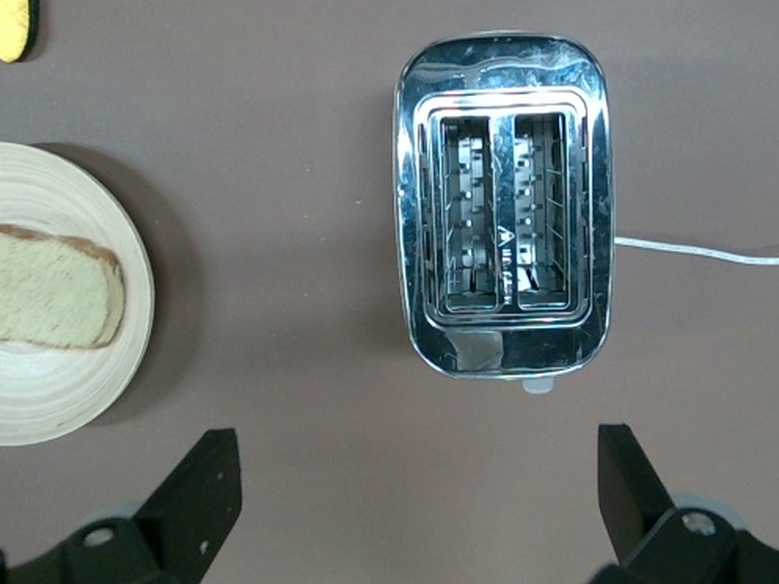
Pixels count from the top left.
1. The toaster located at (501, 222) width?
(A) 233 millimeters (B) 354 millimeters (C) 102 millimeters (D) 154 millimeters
D
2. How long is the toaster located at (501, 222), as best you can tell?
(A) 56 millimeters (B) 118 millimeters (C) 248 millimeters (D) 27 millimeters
C
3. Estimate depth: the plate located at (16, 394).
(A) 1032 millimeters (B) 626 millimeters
B
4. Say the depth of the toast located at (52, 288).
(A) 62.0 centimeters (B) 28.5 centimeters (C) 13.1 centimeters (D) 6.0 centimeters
A
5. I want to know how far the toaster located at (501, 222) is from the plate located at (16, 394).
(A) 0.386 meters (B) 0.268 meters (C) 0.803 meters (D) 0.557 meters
D
